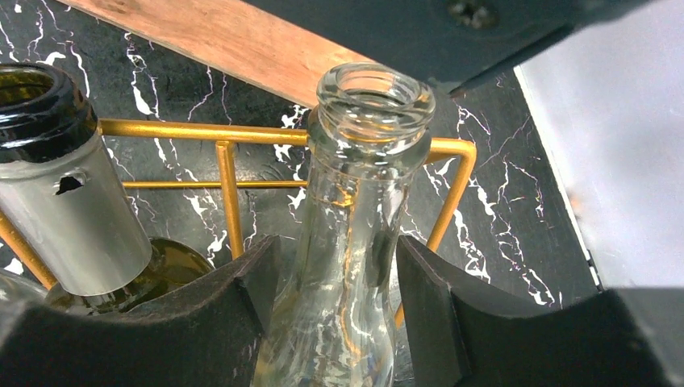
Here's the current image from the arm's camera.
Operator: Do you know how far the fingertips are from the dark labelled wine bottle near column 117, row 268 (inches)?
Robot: 3.0in
